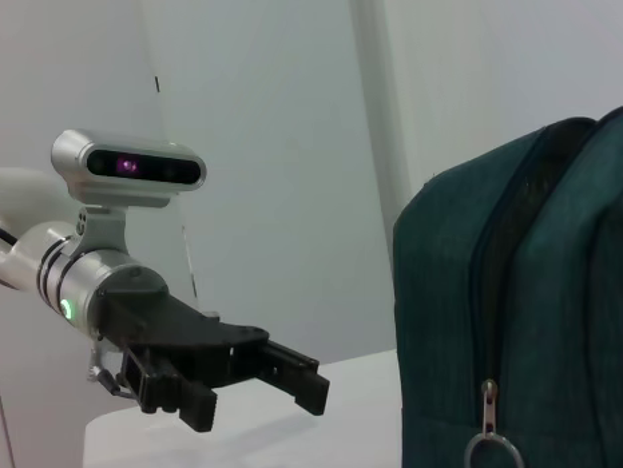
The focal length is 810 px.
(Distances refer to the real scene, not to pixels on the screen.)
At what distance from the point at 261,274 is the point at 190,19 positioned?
0.478 meters

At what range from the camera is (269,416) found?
2.245 feet

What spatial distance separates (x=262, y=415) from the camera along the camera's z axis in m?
0.690

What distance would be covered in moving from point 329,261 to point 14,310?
1.856 ft

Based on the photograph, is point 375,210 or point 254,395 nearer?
point 254,395

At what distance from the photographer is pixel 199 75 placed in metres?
1.437

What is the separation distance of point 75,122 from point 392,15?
60.8 centimetres

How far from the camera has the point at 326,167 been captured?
57.19 inches

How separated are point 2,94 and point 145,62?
257 mm

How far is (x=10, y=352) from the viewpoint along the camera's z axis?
1424 millimetres

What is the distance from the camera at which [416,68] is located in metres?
1.187

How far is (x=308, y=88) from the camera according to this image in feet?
4.667

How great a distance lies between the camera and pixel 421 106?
3.905 ft

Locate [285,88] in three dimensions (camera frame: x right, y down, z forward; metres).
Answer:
(-0.046, -0.257, 1.427)

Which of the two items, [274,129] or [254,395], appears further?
[274,129]

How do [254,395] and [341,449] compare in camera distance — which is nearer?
[341,449]

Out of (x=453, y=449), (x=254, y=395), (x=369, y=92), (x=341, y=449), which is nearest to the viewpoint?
(x=453, y=449)

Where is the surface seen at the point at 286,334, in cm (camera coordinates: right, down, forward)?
(-4.6, 19.0, 152.3)

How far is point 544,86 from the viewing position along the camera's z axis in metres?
0.881

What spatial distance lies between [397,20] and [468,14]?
0.226 metres

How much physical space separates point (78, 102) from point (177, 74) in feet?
0.607

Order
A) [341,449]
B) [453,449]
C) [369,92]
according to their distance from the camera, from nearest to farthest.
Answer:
[453,449] < [341,449] < [369,92]

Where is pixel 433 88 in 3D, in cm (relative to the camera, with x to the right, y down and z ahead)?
(17.2, -20.5, 113.9)
